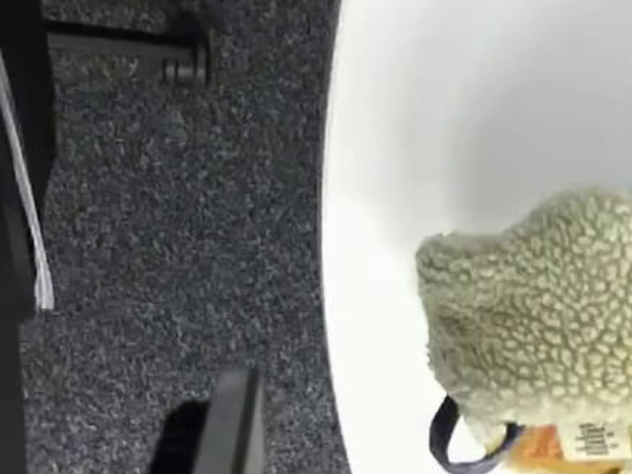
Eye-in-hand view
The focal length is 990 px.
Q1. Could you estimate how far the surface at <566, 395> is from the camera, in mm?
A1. It's roughly 337 mm from the lens.

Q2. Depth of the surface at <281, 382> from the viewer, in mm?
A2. The surface at <281, 382> sits about 1293 mm away.

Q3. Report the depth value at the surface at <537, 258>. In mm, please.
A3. Roughly 339 mm from the viewpoint.

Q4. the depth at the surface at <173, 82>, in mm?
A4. Roughly 1133 mm.

